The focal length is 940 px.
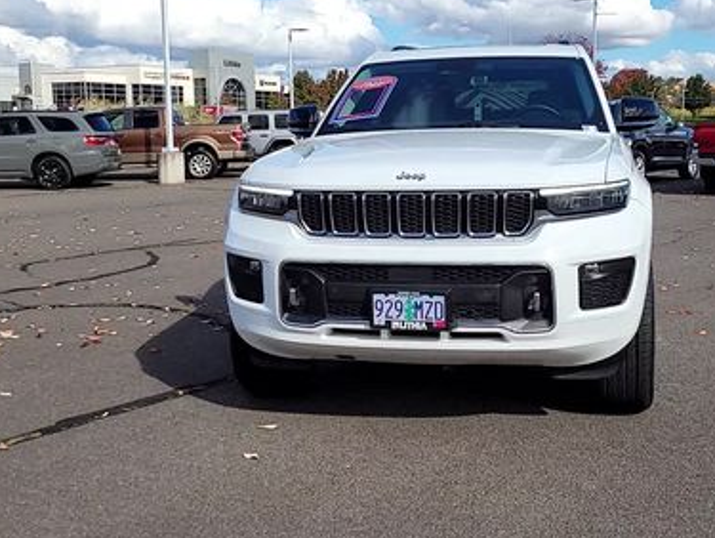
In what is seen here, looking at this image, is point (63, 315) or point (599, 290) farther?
point (63, 315)

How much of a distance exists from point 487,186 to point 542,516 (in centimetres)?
138

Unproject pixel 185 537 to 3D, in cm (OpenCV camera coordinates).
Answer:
(-61, 96, 344)

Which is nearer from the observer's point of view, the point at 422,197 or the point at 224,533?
the point at 224,533

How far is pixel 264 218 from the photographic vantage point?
4435 millimetres

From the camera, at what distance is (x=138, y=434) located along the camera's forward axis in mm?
4571

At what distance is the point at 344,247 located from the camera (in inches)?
163

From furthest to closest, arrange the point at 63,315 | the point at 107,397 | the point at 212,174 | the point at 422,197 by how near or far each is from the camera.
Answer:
the point at 212,174 → the point at 63,315 → the point at 107,397 → the point at 422,197

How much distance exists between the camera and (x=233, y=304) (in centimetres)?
457

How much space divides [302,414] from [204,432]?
49 cm

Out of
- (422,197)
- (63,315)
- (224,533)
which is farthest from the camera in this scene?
(63,315)

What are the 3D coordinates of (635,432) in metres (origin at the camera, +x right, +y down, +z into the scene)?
(1.31, 0.77, 4.34)

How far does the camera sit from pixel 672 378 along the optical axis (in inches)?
205

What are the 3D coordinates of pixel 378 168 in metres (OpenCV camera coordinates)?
(0.10, -0.45, 4.24)

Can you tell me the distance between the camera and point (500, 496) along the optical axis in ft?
12.1

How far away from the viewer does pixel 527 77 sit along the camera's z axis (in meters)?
5.69

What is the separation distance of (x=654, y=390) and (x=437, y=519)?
203 cm

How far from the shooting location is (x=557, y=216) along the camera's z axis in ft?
13.1

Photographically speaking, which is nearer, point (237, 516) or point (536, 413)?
point (237, 516)

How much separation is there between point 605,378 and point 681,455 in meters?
0.51

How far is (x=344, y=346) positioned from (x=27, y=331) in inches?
140

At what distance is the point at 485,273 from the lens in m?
3.99

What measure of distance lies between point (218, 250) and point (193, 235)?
172 cm
